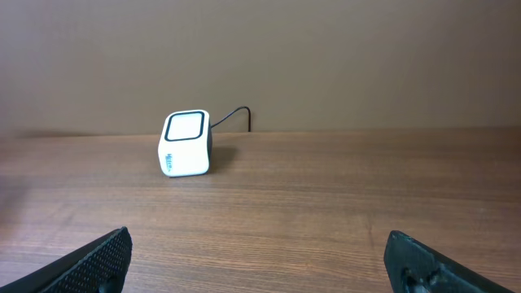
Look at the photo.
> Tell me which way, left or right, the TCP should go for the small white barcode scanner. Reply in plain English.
Easy: left.
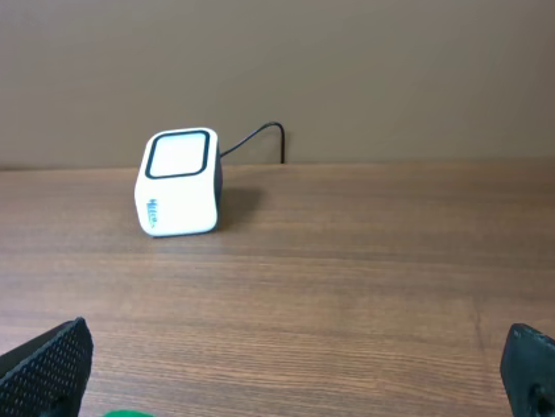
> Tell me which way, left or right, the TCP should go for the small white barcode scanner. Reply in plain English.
Easy: left.
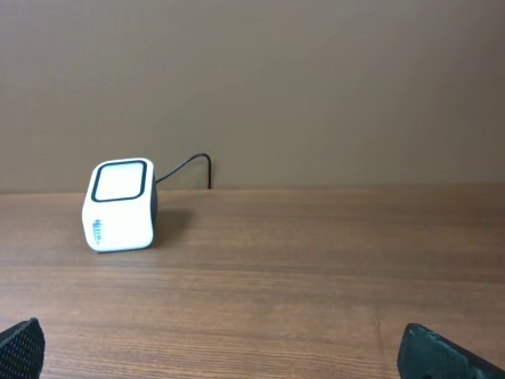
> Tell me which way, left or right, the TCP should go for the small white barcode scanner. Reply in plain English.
Easy: left.
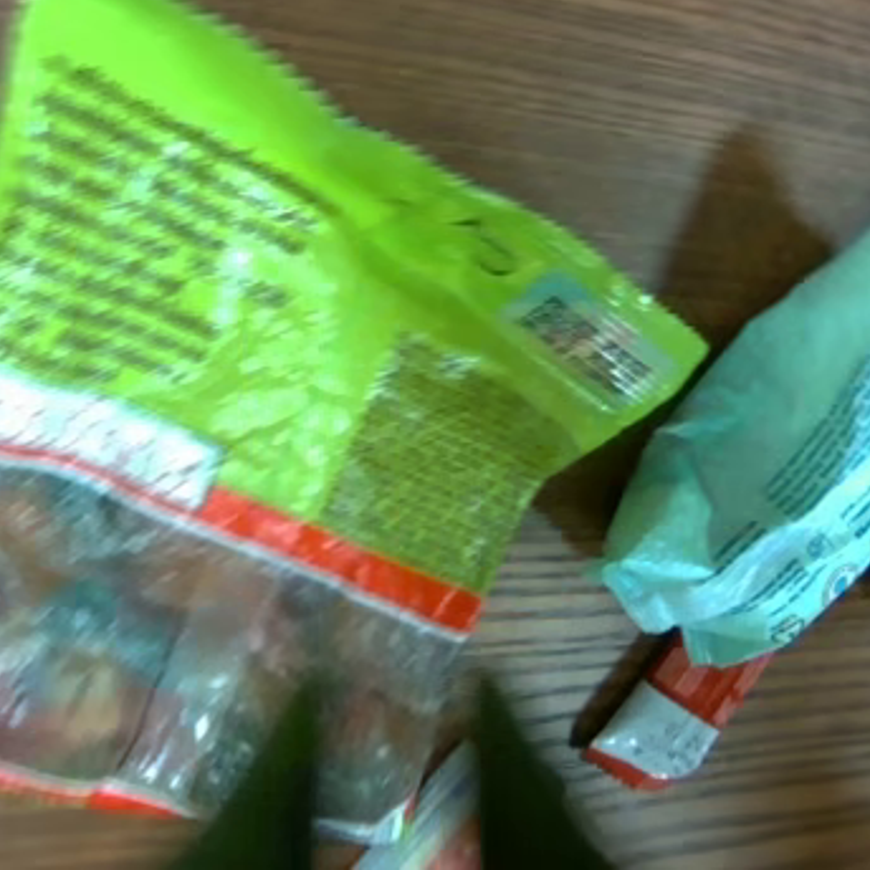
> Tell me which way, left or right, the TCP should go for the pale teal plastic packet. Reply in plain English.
Easy: right.
